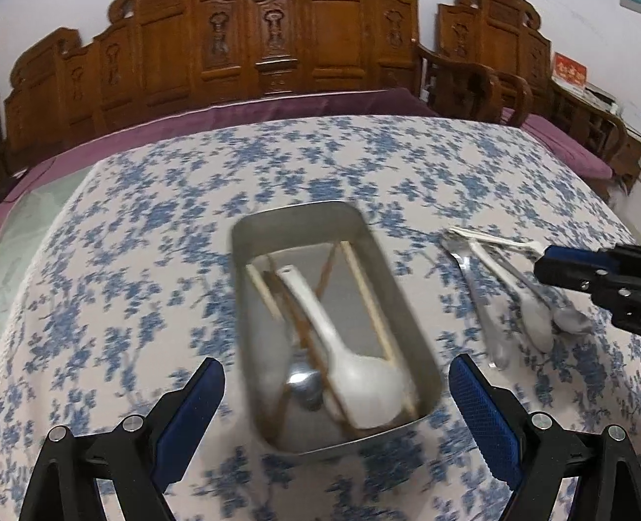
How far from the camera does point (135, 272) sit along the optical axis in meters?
0.304

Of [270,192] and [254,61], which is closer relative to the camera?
[270,192]

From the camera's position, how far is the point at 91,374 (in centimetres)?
21.6

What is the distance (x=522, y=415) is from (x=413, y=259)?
250 mm

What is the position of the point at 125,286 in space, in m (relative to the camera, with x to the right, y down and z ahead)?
(-0.221, 0.026, 0.290)

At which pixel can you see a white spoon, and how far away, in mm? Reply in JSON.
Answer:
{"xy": [338, 345], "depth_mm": 225}

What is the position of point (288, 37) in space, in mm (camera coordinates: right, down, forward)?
(-138, -883, 960)

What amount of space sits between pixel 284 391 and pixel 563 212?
0.496 meters

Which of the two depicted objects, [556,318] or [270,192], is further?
[270,192]

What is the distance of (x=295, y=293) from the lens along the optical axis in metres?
0.254

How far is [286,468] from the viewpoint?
175mm

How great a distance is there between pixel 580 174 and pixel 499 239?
909 millimetres

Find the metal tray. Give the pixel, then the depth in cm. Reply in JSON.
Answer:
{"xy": [338, 236], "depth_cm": 31.3}

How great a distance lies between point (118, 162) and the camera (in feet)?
1.666

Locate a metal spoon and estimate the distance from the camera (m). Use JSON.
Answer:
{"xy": [306, 382], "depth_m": 0.213}

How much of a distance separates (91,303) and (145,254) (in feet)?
0.297

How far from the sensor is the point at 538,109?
1142 mm

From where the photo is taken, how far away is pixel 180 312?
0.877 ft

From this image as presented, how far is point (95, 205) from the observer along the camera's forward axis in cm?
41.1

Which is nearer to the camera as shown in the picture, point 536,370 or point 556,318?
point 536,370
